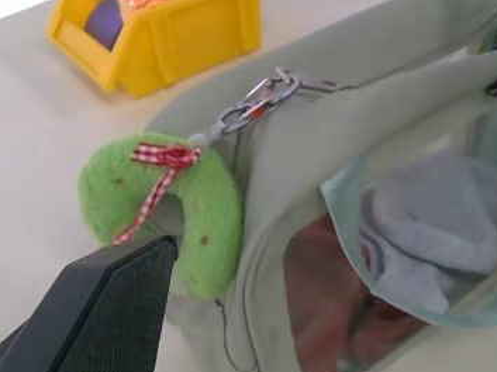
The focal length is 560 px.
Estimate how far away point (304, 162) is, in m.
0.193
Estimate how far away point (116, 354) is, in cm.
7.4
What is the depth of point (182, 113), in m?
0.208
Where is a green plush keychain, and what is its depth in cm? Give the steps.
Position in the image: (140, 164)
Endpoints: (91, 158), (240, 244)
Span in pixels = √((240 - 91)² + (244 - 158)²) = 172 px
True span ≈ 6.1 cm
Distance = focal length × true span / span in pixels = 560 × 6.1 / 172 = 19.9 cm
